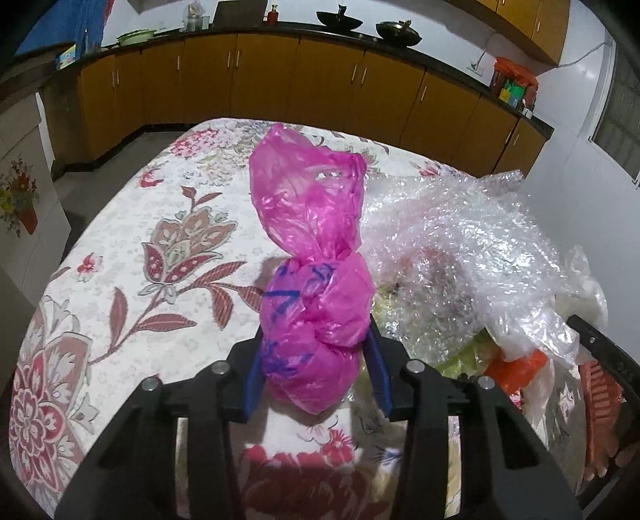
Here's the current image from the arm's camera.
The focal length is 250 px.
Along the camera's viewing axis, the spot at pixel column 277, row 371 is 8 centimeters out.
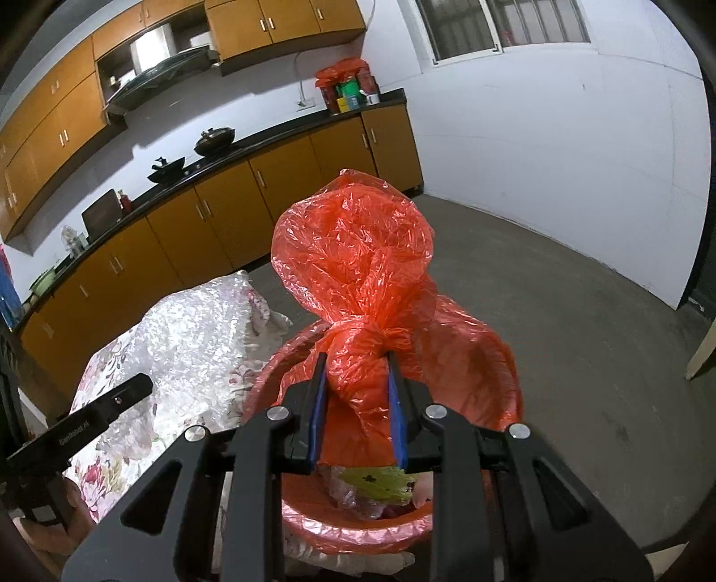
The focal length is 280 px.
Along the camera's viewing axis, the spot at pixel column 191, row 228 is 149 centimeters out.
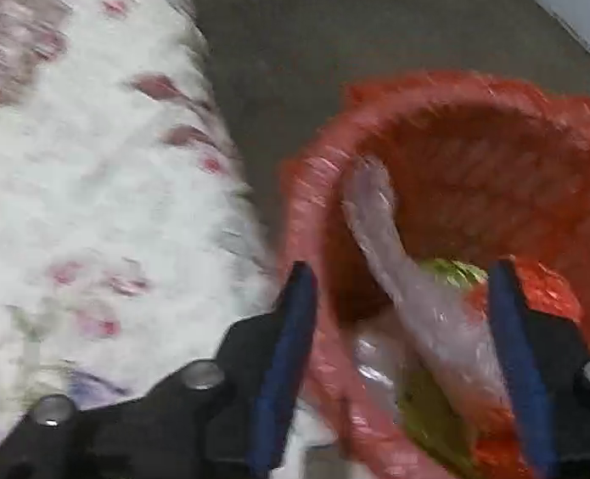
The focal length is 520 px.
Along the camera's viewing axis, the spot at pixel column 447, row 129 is 31 centimeters out.
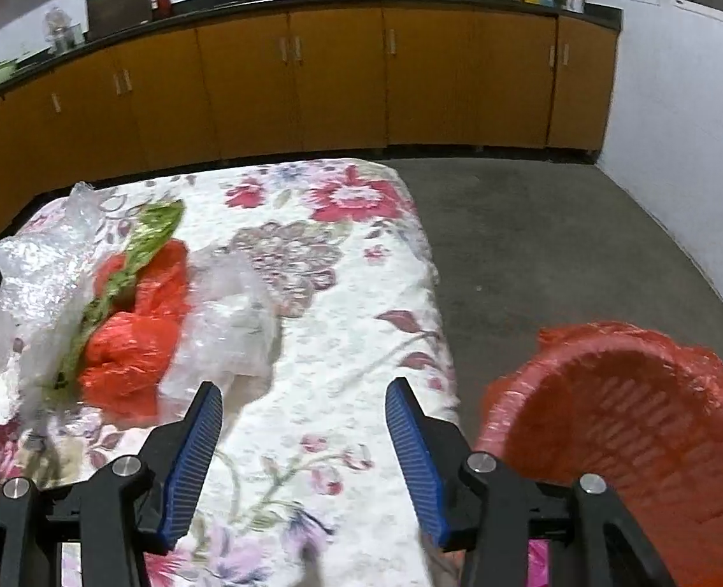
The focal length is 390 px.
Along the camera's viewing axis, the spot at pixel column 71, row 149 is 145 centimeters out.
